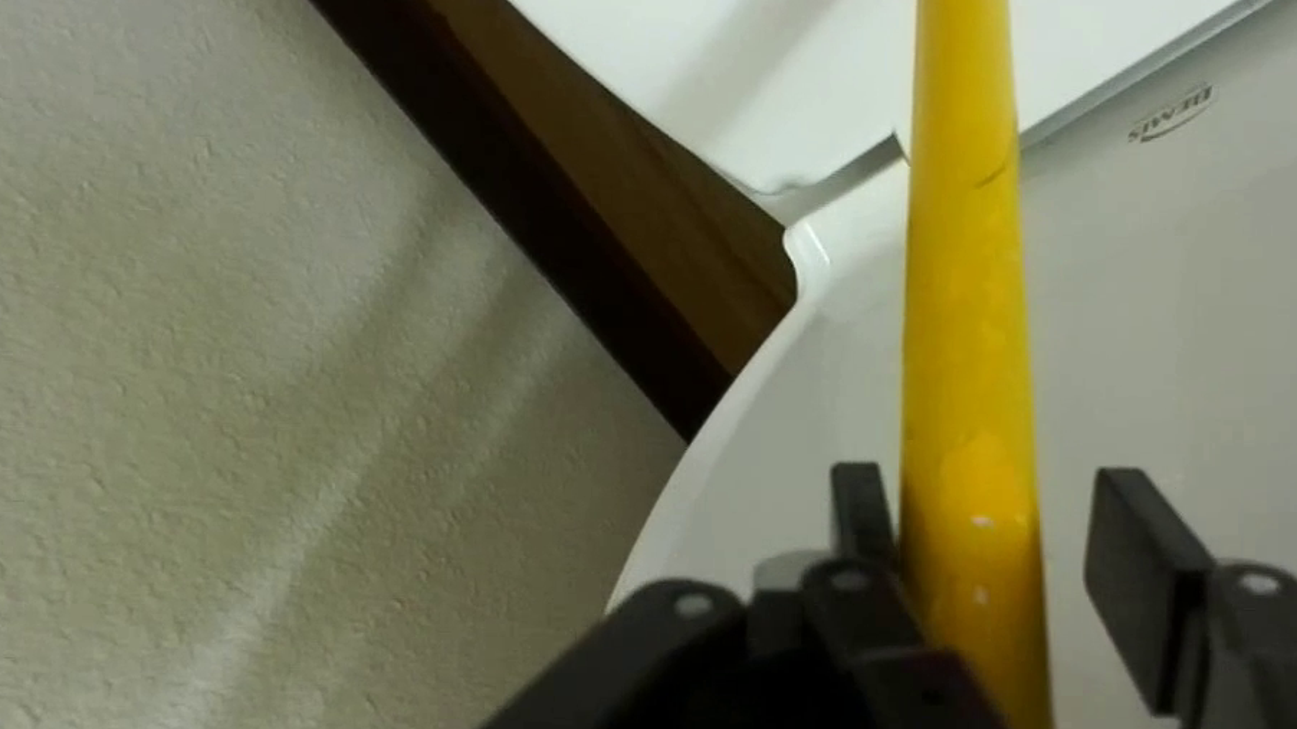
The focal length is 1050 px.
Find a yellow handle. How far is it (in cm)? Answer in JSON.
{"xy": [969, 449], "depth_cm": 15.0}
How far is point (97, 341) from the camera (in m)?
0.506
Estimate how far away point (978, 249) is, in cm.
16.7
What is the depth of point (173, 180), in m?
0.576
